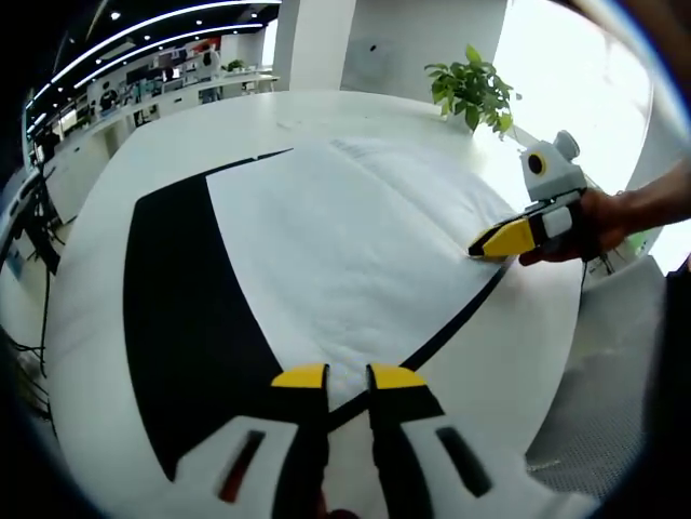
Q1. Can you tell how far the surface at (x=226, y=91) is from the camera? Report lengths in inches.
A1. 119.3 inches

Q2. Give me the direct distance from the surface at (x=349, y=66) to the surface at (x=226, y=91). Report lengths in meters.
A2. 2.459 meters

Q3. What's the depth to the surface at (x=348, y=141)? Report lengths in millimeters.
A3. 332 millimeters

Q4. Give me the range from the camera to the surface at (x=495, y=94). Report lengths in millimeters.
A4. 545 millimeters

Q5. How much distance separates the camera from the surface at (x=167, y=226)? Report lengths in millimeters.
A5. 176 millimeters

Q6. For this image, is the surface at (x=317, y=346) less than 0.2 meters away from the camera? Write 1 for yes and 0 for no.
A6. 1

